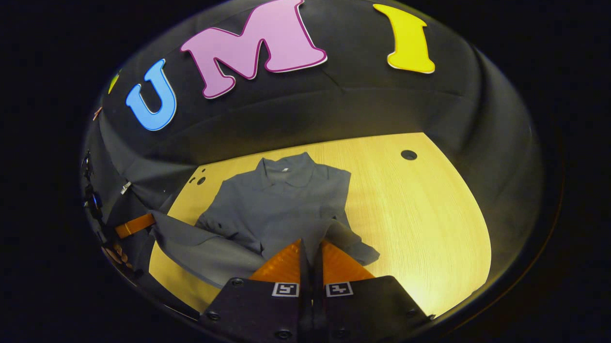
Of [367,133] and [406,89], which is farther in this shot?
[367,133]

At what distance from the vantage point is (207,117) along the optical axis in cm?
41.3

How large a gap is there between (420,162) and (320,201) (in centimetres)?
33.6

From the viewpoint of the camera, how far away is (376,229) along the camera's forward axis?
0.913ft

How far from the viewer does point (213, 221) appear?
356 mm

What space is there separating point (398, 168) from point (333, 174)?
7.73 inches

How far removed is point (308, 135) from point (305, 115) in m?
0.098

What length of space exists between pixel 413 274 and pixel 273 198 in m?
0.399

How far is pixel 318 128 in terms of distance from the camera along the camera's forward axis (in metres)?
0.496

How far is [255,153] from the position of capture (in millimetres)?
624

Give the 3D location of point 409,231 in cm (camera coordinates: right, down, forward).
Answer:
(21.6, 13.9, 24.7)

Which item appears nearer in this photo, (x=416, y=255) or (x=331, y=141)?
(x=416, y=255)

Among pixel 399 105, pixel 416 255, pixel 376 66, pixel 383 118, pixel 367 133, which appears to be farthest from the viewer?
pixel 367 133

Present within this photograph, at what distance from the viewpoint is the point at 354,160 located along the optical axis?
461 mm

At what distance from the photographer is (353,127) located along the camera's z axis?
488 mm

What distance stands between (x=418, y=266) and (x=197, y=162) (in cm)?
96.3

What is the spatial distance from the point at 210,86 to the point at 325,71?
0.316 m

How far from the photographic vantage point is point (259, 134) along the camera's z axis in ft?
1.689

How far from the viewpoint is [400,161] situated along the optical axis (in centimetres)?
40.4

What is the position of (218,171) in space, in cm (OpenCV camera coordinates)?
(-39.4, -0.5, 62.2)

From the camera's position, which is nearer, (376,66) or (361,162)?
(376,66)

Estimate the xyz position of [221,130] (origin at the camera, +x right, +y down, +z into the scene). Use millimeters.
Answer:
(-300, -167, 481)

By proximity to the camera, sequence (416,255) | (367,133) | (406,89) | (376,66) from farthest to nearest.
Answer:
(367,133), (406,89), (376,66), (416,255)
